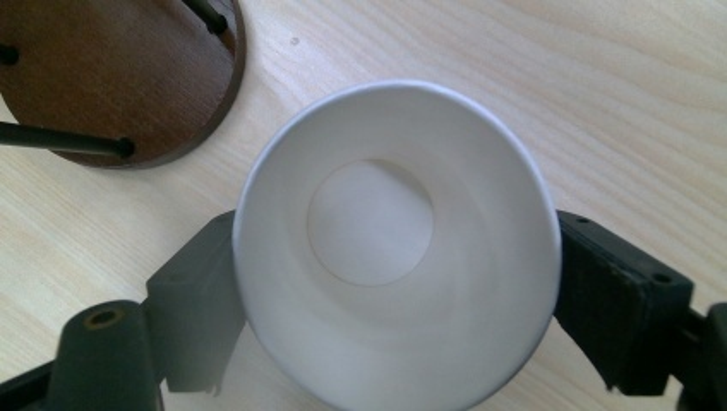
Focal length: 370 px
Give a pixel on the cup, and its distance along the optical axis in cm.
390,249, 15 cm
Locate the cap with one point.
I can't find the cap in this picture.
